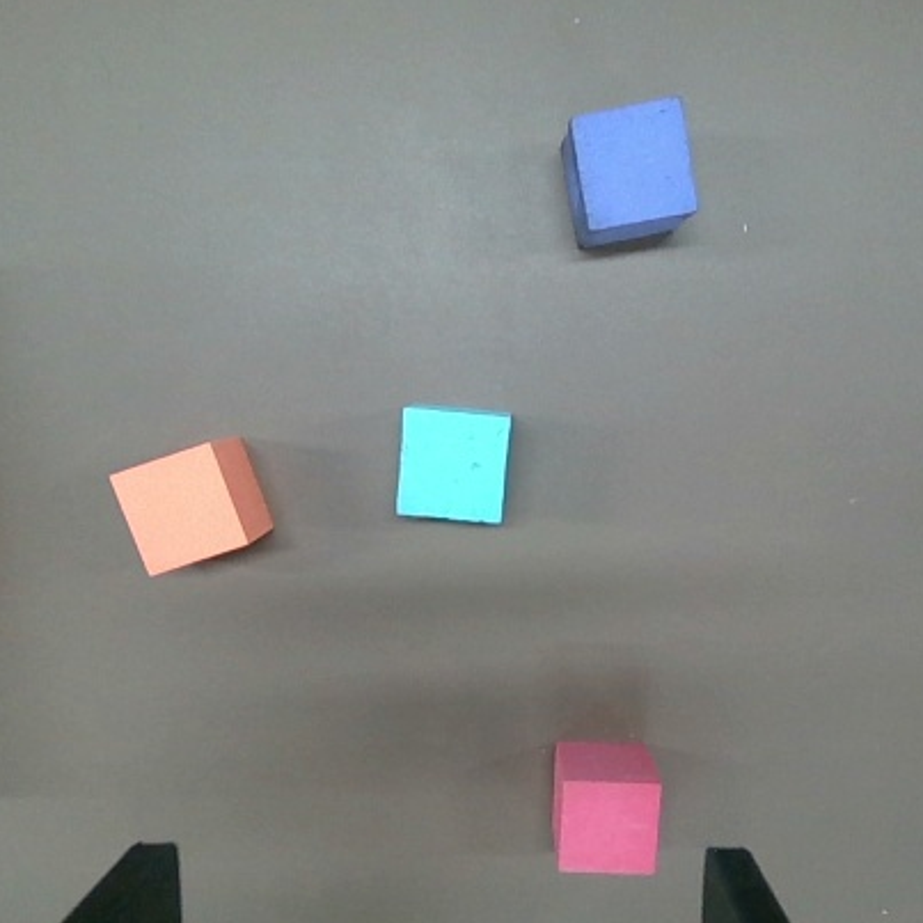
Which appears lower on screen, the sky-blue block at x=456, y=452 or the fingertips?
the fingertips
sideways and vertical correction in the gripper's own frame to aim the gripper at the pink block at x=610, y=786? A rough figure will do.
7 cm to the right; 12 cm down
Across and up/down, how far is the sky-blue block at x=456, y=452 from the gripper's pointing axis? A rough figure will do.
1 cm to the left; 8 cm up
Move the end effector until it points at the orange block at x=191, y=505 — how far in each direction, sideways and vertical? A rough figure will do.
16 cm to the left; 5 cm up
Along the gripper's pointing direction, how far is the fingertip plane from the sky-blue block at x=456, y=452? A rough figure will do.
33 cm
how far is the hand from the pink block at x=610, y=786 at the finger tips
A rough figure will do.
37 cm
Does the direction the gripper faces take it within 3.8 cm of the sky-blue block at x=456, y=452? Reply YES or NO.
NO
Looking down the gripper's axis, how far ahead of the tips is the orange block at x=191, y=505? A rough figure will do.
32 cm
